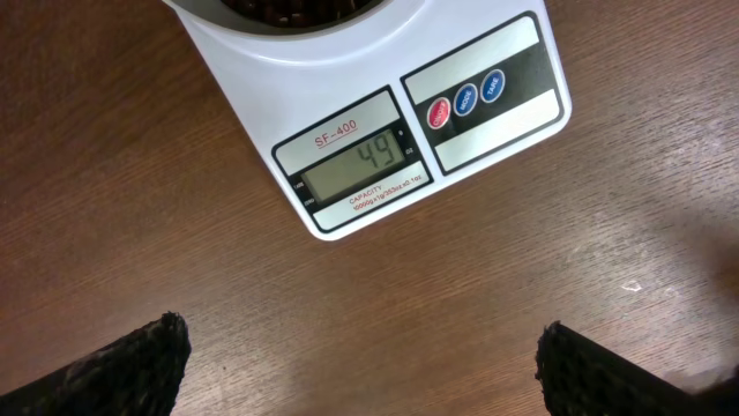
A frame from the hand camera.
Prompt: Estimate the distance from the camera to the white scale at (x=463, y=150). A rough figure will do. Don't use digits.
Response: Twenty centimetres

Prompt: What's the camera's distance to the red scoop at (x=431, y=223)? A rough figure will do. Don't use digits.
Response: Not in view

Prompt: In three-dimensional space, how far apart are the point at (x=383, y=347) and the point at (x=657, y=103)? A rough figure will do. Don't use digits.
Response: Twenty-one centimetres

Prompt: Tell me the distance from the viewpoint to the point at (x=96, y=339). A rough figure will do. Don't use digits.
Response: Twenty-five centimetres

